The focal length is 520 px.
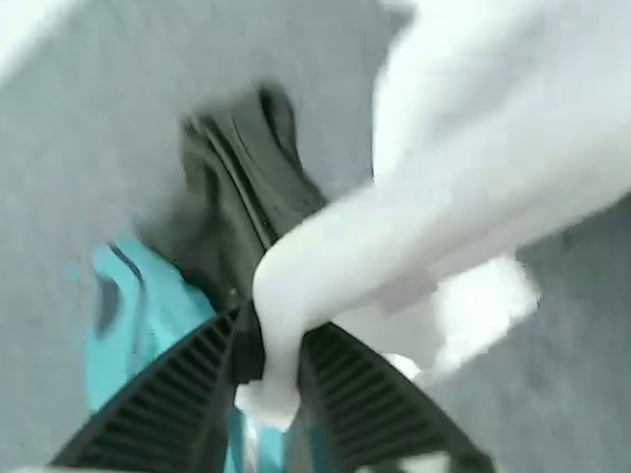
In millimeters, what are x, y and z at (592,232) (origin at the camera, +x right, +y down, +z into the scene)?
(135, -2, 261)

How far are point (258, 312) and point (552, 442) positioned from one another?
0.208 metres

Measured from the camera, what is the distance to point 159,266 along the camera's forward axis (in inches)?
12.10

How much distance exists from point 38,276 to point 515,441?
1.208 ft

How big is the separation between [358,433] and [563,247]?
0.700 feet

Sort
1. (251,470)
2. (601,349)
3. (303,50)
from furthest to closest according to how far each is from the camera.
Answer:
(303,50) → (251,470) → (601,349)

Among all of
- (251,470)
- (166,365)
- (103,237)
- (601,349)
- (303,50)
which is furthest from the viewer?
(103,237)

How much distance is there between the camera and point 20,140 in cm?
44.0

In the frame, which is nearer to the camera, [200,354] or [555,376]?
[200,354]

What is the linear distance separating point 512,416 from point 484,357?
0.031 meters

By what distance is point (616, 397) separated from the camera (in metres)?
0.254

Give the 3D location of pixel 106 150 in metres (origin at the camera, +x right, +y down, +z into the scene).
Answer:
(-0.161, -0.066, 0.397)

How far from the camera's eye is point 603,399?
10.07 inches

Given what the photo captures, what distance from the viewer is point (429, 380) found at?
0.953 ft

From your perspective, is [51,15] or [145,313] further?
[51,15]

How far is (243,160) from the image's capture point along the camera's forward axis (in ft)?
1.069

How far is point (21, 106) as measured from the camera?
1.444 feet

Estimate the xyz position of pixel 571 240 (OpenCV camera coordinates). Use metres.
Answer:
(0.127, 0.002, 0.264)

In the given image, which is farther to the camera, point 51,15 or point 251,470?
point 51,15

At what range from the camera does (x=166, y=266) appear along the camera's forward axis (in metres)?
0.310

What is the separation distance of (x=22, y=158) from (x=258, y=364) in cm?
40.6

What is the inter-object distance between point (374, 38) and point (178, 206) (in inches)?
6.70

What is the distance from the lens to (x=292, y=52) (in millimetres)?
334
